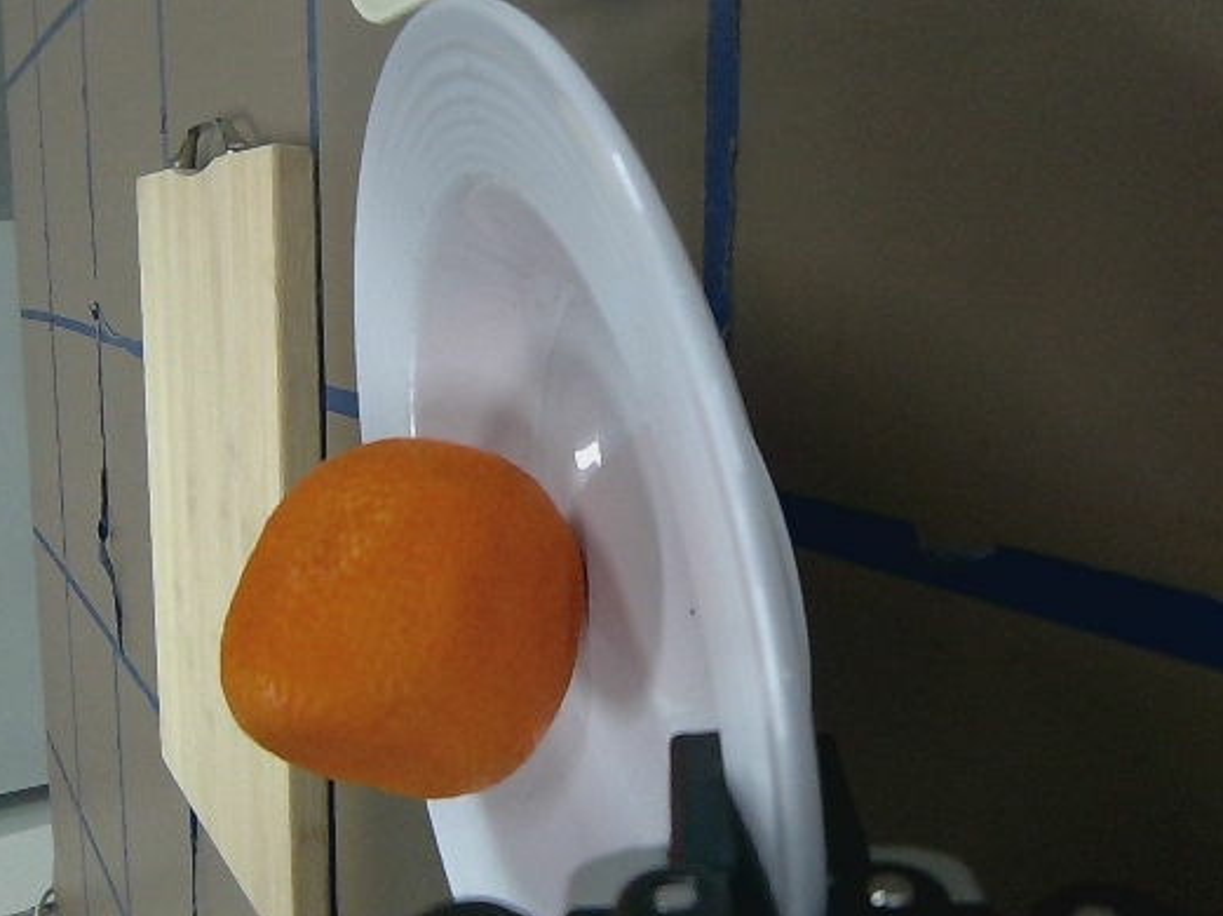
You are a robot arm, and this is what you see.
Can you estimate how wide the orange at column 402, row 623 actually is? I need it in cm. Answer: 6.5 cm, roughly.
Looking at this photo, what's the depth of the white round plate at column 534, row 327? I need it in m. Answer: It's about 0.229 m away.
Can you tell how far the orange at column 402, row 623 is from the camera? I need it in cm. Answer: The orange at column 402, row 623 sits about 19.4 cm away.
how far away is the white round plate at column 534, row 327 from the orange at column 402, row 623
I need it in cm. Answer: They're about 6.8 cm apart.
